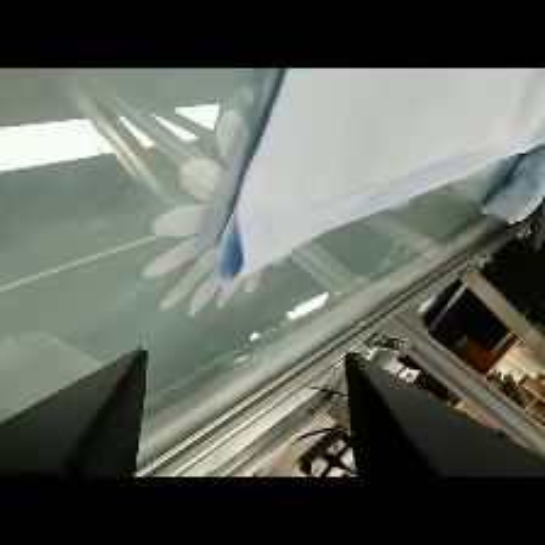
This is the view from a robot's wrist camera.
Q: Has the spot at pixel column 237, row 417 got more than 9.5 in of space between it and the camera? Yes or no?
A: yes
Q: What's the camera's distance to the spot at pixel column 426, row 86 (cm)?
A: 30.5 cm
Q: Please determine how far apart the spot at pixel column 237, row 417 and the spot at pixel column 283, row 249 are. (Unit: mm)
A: 161 mm
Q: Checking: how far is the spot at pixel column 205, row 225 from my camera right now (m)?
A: 0.232 m
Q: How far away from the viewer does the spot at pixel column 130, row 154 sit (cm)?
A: 17.6 cm
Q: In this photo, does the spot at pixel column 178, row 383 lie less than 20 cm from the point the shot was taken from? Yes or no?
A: no
